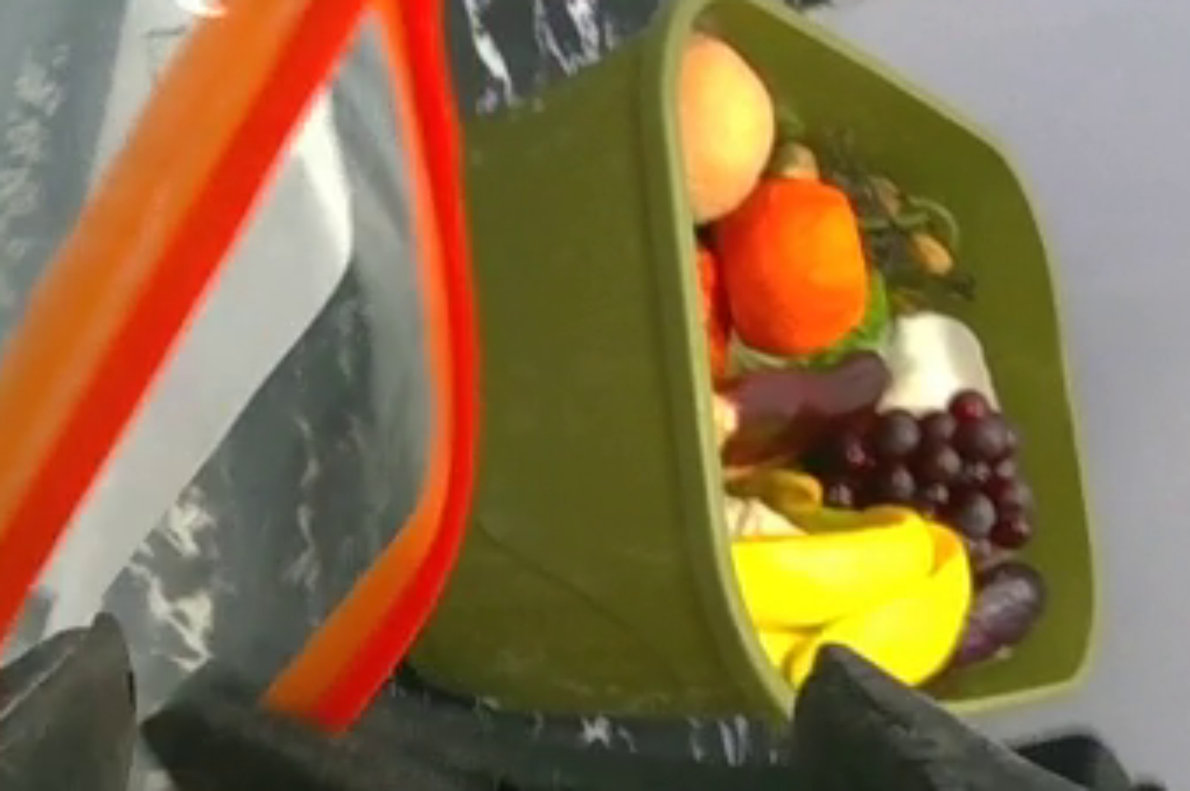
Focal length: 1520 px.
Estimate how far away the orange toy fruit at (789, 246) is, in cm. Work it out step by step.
True span ~ 7.1 cm
Edge pixels: (775, 181), (812, 352)
Apparent span = sqrt((812 - 775)**2 + (352 - 181)**2) = 175 px
Depth = focal length * true span / apparent span = 1520 * 7.1 / 175 = 61.7 cm
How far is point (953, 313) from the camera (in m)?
0.801
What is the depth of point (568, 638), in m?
0.536
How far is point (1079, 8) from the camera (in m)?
0.937
